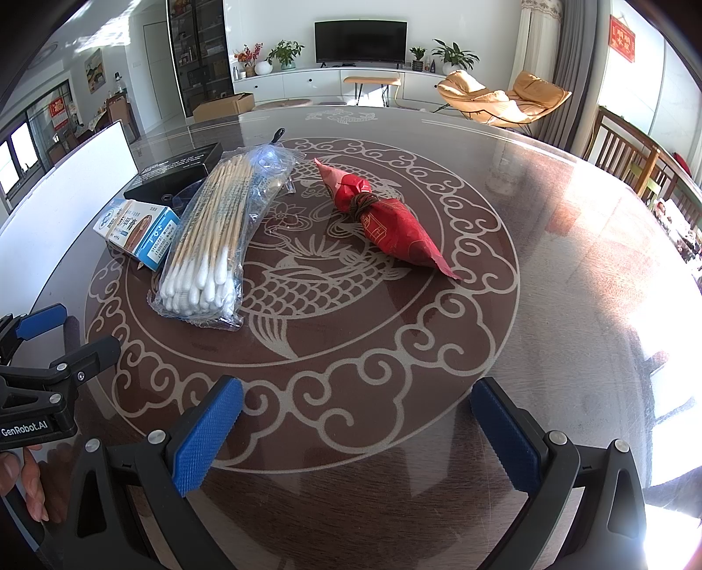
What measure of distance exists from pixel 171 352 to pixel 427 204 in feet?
0.673

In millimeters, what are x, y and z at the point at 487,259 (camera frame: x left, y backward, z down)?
(-88, -165, -28)

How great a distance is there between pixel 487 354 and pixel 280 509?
121 millimetres

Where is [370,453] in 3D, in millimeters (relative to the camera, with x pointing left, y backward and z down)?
(-6, -100, 63)

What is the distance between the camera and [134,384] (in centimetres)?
11.0

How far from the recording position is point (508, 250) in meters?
0.171

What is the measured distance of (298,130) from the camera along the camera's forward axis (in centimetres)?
31.1

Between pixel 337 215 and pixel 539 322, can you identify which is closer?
pixel 539 322

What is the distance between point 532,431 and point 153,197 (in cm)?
31.2

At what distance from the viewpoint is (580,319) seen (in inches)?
5.36

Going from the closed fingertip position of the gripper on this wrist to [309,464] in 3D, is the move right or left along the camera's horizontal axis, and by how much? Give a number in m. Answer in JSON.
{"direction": "left", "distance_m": 0.021}

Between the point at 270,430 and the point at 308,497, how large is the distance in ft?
0.112

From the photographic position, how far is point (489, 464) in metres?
0.093

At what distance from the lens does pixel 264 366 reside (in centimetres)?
12.2

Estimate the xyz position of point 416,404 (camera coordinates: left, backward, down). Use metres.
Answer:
(-0.027, -0.112, 0.046)

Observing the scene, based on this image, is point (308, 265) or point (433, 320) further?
point (308, 265)

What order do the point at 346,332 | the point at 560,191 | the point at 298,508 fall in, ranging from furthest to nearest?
the point at 560,191
the point at 346,332
the point at 298,508

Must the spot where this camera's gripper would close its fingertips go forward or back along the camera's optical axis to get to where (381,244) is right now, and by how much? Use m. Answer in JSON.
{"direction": "forward", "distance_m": 0.024}

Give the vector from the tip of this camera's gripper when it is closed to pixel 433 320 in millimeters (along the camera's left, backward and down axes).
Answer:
(-40, -8, -27)

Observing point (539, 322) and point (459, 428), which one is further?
point (539, 322)

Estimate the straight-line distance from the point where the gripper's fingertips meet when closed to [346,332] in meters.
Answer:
0.022

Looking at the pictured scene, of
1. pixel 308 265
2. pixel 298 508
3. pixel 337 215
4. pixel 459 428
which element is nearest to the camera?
pixel 298 508

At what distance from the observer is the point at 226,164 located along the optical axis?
0.542 feet

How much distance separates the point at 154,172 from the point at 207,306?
0.656 ft

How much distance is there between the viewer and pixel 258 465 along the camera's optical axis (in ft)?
0.310

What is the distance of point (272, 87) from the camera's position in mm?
2026

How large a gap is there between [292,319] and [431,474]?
0.100m
